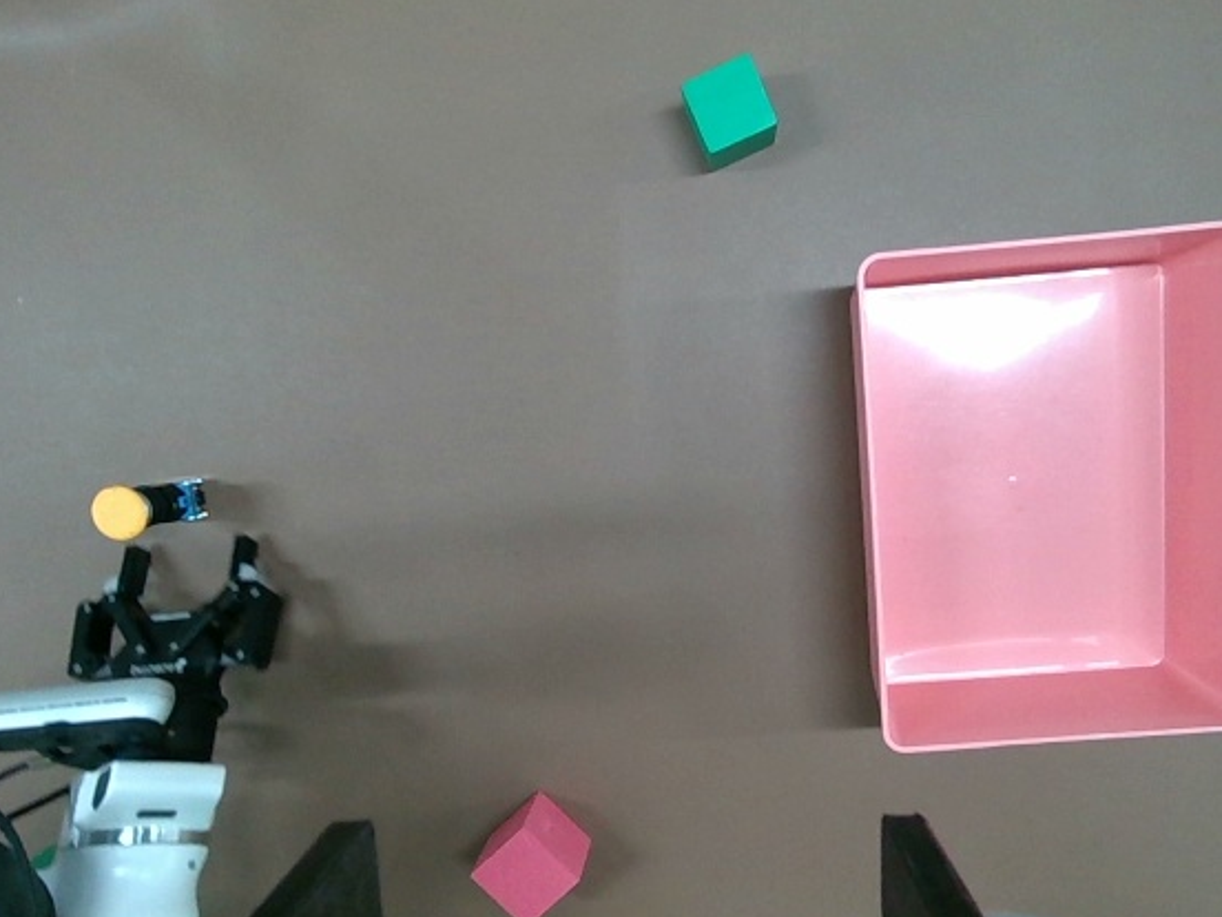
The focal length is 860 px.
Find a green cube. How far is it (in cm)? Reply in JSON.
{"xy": [729, 105], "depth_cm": 55.6}
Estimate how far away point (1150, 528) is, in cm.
63.0
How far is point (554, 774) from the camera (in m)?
0.687
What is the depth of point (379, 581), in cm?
66.7
